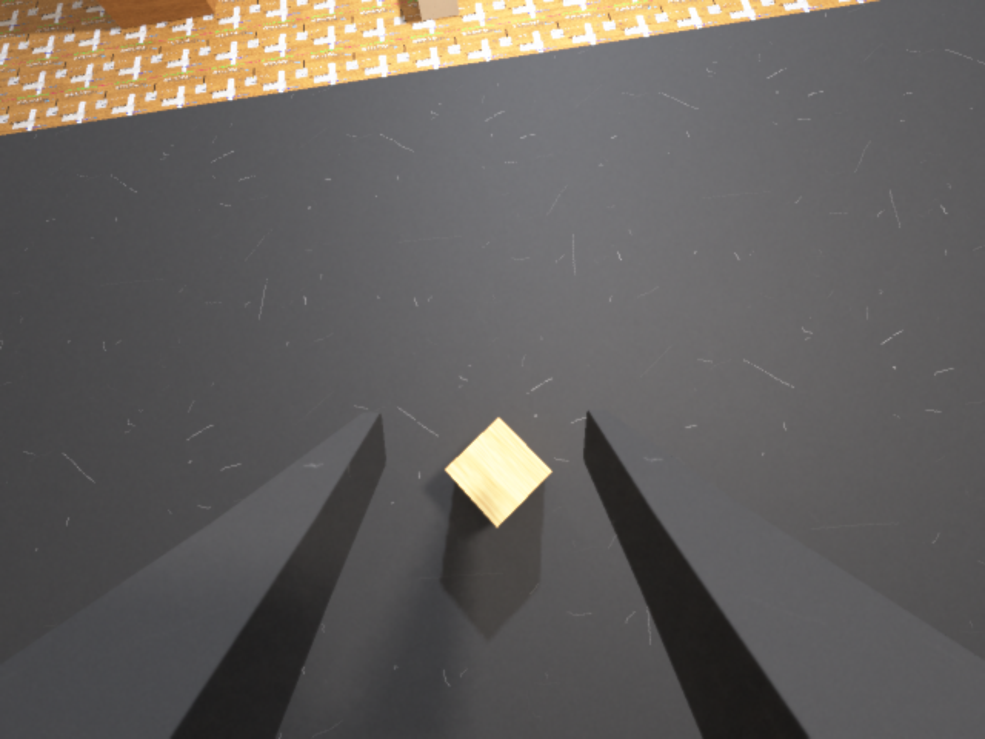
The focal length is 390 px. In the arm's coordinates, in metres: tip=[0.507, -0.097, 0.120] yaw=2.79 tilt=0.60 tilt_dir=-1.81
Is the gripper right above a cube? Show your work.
Cube: at (497, 471)
Where the gripper would land, going straight down: (496, 451)
Gap right in the picture ≈ 0.001 m
Gap up in the picture ≈ -0.009 m
Picture right, in the arm's axes = (cos(yaw), sin(yaw)) = (cos(2.79), sin(2.79)) = (-0.939, 0.344)
Picture up, in the arm's axes = (-sin(yaw), cos(yaw)) = (-0.344, -0.939)
Move = gap right × picture right + gap up × picture up = 0.001 × (-0.939, 0.344) + (-0.009) × (-0.344, -0.939) = (0.002, 0.009) m
Goal = tip + move = (0.507, -0.097) + (0.002, 0.009) = (0.509, -0.088) m
Distance to move = √(0.002² + 0.009²) = 0.009 m
Lined up (within 0.02 m)? 0.009 < 0.02, so yes
